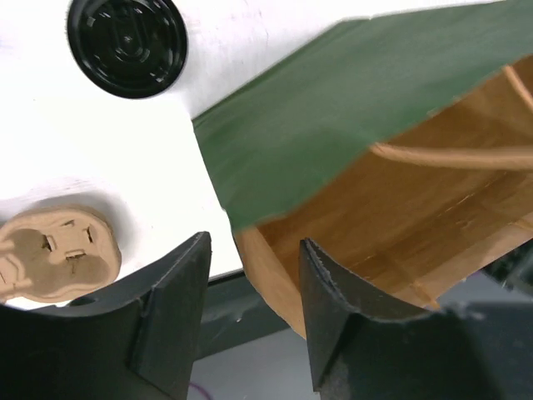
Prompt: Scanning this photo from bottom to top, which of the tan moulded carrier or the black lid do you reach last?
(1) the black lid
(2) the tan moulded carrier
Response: 1

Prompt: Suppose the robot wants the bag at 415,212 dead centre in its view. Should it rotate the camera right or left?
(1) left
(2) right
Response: 2

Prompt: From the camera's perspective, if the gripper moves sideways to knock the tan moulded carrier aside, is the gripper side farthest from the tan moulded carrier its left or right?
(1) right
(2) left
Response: 1

